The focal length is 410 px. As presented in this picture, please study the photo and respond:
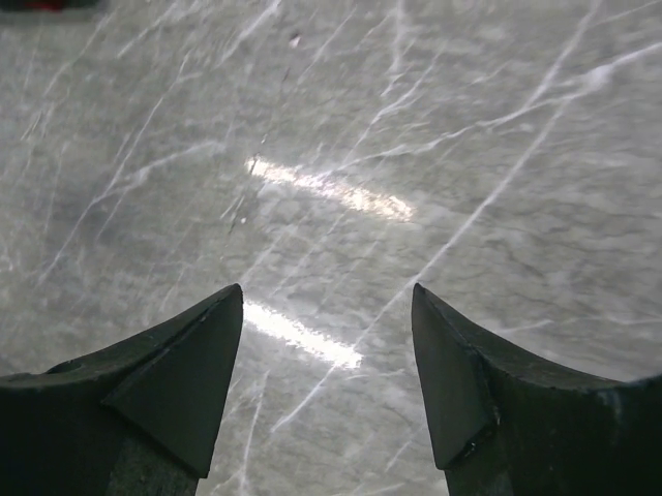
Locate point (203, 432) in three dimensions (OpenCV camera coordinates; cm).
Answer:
(-3.7, 5.0, 10.9)

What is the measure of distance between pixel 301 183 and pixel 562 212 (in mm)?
193

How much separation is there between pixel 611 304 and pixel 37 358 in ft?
1.68

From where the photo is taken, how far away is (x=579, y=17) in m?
0.28

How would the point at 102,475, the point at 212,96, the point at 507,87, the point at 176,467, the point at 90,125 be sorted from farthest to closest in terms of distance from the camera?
the point at 90,125
the point at 212,96
the point at 507,87
the point at 176,467
the point at 102,475

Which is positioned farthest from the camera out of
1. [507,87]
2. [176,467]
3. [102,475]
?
[507,87]

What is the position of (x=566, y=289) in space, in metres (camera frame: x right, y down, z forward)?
(0.150, 0.029, 0.268)

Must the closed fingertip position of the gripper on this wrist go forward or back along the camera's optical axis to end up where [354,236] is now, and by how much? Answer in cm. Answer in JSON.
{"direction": "forward", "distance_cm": 16.6}

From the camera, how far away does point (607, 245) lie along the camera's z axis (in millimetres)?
262

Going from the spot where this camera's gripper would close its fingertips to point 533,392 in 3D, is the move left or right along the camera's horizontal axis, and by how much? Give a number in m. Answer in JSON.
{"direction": "right", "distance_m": 0.032}

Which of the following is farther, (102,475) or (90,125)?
(90,125)

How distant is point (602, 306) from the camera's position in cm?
26.0

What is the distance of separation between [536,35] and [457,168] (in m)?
0.11

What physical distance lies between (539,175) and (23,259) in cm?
50.0

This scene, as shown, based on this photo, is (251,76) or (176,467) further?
(251,76)

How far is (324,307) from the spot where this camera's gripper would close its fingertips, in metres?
0.17

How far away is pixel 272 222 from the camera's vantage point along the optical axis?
1.110 feet

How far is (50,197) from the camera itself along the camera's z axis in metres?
0.42

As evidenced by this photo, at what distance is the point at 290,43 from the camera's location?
347 millimetres

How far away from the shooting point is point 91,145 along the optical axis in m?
0.41

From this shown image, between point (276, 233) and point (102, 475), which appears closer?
point (102, 475)

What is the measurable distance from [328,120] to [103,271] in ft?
0.85

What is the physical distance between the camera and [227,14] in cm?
36.9

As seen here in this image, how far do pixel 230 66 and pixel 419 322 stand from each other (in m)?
0.32

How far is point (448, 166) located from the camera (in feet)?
0.98

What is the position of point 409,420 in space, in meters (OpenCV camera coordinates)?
(0.050, 0.126, 0.292)

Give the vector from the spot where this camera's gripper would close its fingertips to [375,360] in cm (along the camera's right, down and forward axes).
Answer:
(3.3, 6.7, 15.4)
